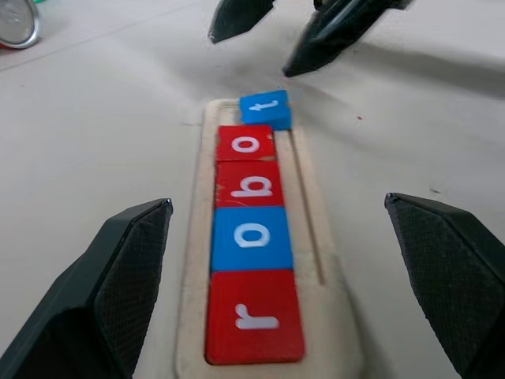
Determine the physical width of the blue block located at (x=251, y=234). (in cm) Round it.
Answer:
3
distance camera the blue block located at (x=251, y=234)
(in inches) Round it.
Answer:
5
